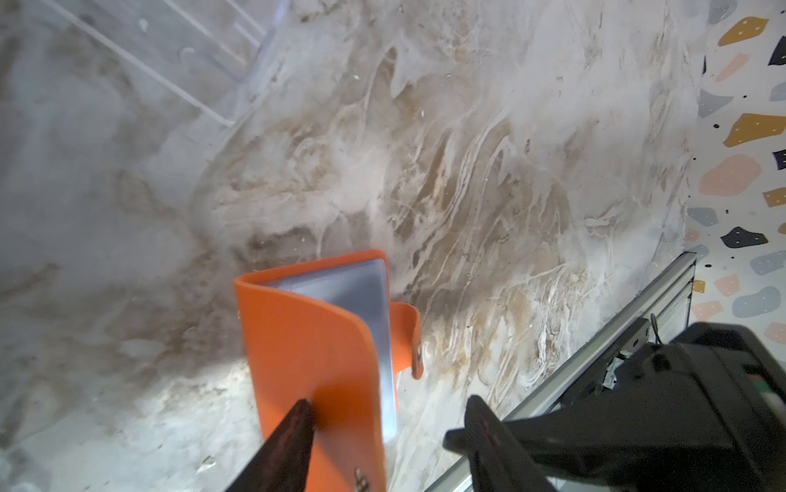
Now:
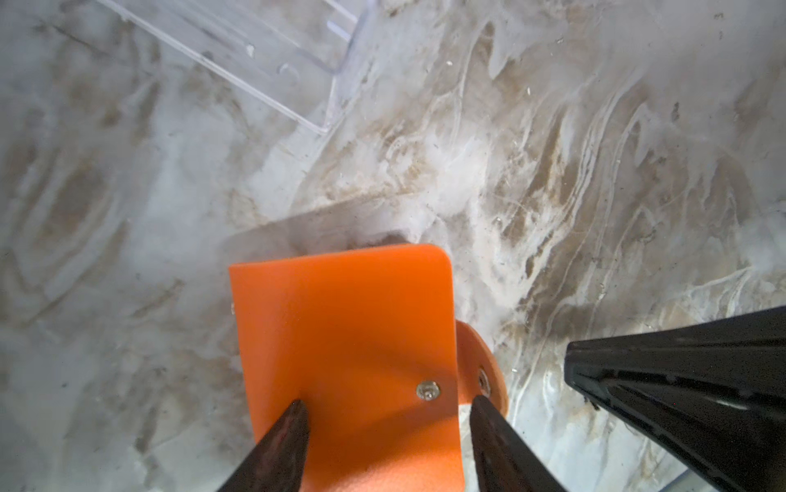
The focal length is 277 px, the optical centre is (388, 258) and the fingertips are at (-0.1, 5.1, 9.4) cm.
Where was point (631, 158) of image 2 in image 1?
[495, 178]
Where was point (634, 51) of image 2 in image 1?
[502, 94]
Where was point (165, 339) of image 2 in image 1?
[35, 326]
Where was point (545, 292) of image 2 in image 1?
[427, 280]
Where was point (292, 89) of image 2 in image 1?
[193, 74]
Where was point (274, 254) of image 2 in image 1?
[174, 241]
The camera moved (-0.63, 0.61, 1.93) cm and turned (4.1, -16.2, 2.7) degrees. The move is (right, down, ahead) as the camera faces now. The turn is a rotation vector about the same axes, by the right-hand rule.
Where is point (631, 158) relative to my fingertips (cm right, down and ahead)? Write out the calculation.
In image 1: (495, 178)
Lens distortion: small
With the camera's turn undone = (495, 178) rotated by (-4.1, 16.2, -2.7) degrees = (591, 180)
Parallax in x = 591 - 631 = -40 px
Pixels from centre = 591 - 388 = 203 px
Depth = (focal length · move right - pixels from centre · move ahead) / parallax = (277 · (-0.63) - 203 · 1.93) / (-40) = (-174.51 - 391.79) / (-40) = -566.3 / (-40) = 14.2 cm
Right of the camera ≈ 12.5 cm
Down from the camera ≈ -4.8 cm
Offset = (right, down, depth) - fingertips = (12.5, -4.8, 14.2) - (-0.1, 5.1, 9.4) = (12.6, -9.9, 4.8) cm
Between the fingers? no
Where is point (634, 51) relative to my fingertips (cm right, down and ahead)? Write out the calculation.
In image 1: (502, 94)
Lens distortion: small
With the camera's turn undone = (502, 94) rotated by (-4.1, 16.2, -2.7) degrees = (592, 87)
Parallax in x = 592 - 634 = -42 px
Pixels from centre = 592 - 388 = 204 px
Depth = (focal length · move right - pixels from centre · move ahead) / parallax = (277 · (-0.63) - 204 · 1.93) / (-42) = (-174.51 - 393.72) / (-42) = -568.23 / (-42) = 13.5 cm
Right of the camera ≈ 12.0 cm
Down from the camera ≈ -9.5 cm
Offset = (right, down, depth) - fingertips = (12.0, -9.5, 13.5) - (-0.1, 5.1, 9.4) = (12.1, -14.6, 4.1) cm
Between the fingers? no
